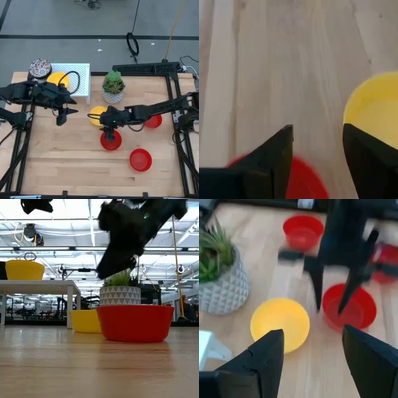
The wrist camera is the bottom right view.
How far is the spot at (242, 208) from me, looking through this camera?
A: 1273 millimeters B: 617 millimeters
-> B: 617 millimeters
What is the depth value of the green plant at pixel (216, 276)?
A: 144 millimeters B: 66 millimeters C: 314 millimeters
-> C: 314 millimeters
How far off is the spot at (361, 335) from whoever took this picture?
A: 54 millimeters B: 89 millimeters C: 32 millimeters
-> B: 89 millimeters
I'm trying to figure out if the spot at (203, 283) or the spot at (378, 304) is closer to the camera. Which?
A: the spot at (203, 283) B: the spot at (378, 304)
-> A: the spot at (203, 283)
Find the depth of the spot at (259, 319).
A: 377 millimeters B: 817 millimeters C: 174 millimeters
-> A: 377 millimeters
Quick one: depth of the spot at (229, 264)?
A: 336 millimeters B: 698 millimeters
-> A: 336 millimeters
